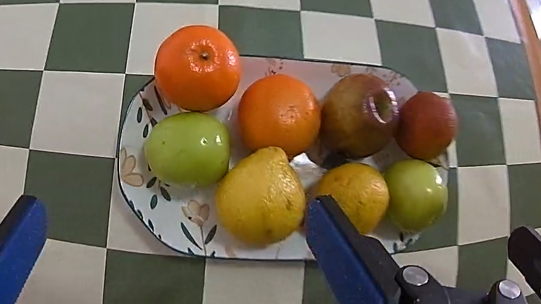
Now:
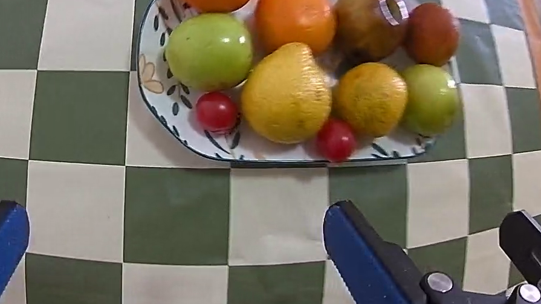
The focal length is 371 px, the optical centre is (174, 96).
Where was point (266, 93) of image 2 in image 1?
[236, 201]
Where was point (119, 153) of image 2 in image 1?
[102, 236]
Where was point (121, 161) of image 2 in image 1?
[103, 243]
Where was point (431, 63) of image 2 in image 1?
[421, 159]
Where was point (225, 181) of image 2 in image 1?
[199, 269]
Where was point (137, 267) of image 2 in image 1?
out of view
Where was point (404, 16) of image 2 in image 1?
[395, 111]
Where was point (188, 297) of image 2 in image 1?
out of view
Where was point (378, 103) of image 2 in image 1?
[354, 211]
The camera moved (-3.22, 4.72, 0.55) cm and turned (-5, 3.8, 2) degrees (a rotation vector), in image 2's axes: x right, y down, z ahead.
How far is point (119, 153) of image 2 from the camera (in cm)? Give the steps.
In image 1: (102, 236)
Lens distortion: too large to triangulate
Depth by eye ≈ 28.2 cm
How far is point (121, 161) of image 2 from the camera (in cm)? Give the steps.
In image 1: (103, 243)
Lens distortion: too large to triangulate
Depth by eye ≈ 28.1 cm
